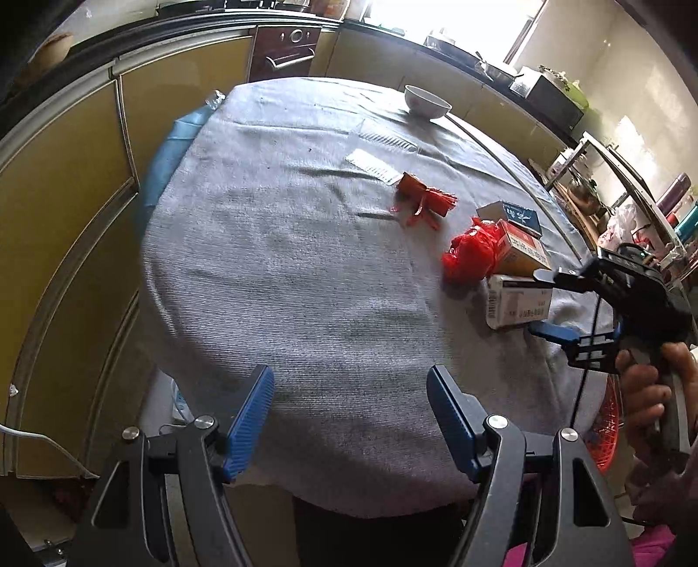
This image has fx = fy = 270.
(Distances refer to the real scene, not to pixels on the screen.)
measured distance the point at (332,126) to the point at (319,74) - 118.2 cm
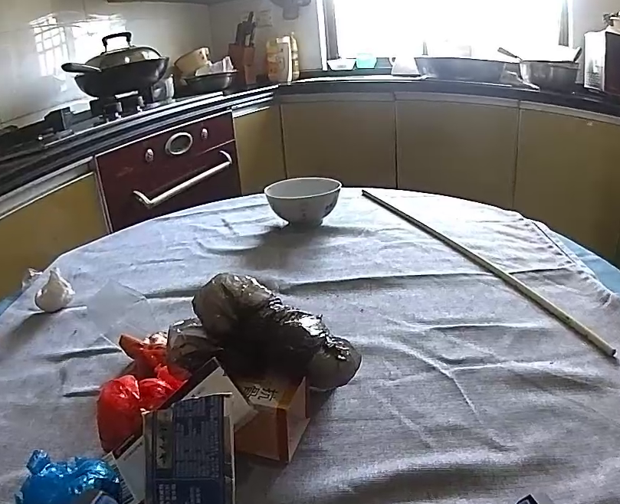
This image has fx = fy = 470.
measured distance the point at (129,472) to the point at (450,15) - 227.3 cm
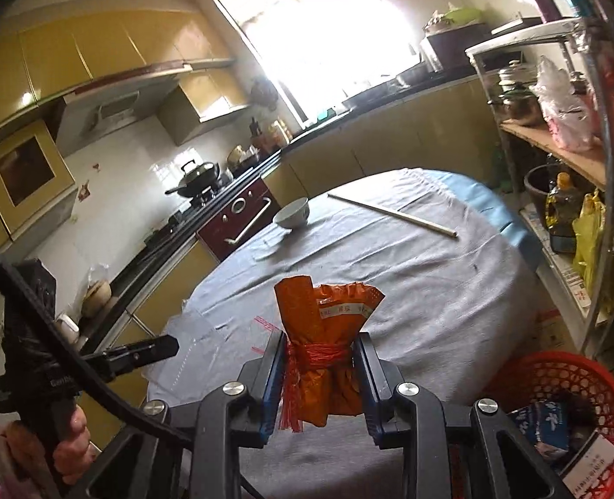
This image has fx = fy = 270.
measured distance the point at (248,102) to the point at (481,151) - 184.4 cm
